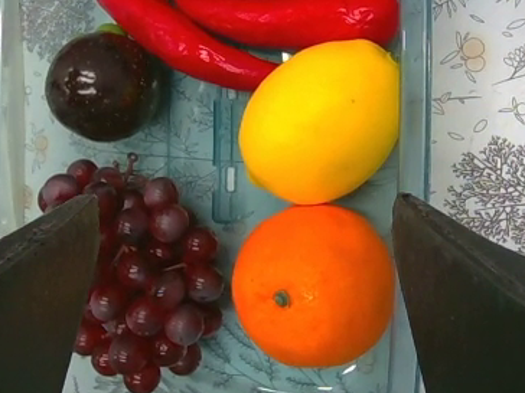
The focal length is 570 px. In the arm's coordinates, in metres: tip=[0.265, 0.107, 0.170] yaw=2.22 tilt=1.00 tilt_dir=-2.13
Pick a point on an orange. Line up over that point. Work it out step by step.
Orange: pixel (315, 279)
Spot straight below the gripper: (395, 183)
Gap right in the picture ≈ -0.017 m
Gap up in the picture ≈ -0.037 m
Picture right, in the arm's axes = (cos(yaw), sin(yaw)) = (cos(2.22), sin(2.22)) = (-0.605, 0.797)
Picture up, in the arm's axes = (-sin(yaw), cos(yaw)) = (-0.797, -0.605)
Move = gap right · picture right + gap up · picture up = -0.017 · (-0.605, 0.797) + (-0.037) · (-0.797, -0.605) = (0.040, 0.009) m
Goal = tip + move = (0.265, 0.107) + (0.040, 0.009) = (0.305, 0.116) m
Length of the move = √(0.040² + 0.009²) = 0.041 m
Lined up to begin with (within 0.02 m)? 0.041 ≥ 0.02, so no
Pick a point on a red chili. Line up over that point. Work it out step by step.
Red chili: pixel (136, 3)
Spot straight below the gripper: (395, 183)
Gap right in the picture ≈ -0.135 m
Gap up in the picture ≈ 0.099 m
Picture right, in the arm's axes = (cos(yaw), sin(yaw)) = (cos(2.22), sin(2.22)) = (-0.605, 0.797)
Picture up, in the arm's axes = (-sin(yaw), cos(yaw)) = (-0.797, -0.605)
Move = gap right · picture right + gap up · picture up = -0.135 · (-0.605, 0.797) + 0.099 · (-0.797, -0.605) = (0.003, -0.167) m
Goal = tip + move = (0.265, 0.107) + (0.003, -0.167) = (0.268, -0.060) m
Length of the move = √(0.003² + (-0.167)²) = 0.167 m
Lined up to begin with (within 0.02 m)? 0.167 ≥ 0.02, so no
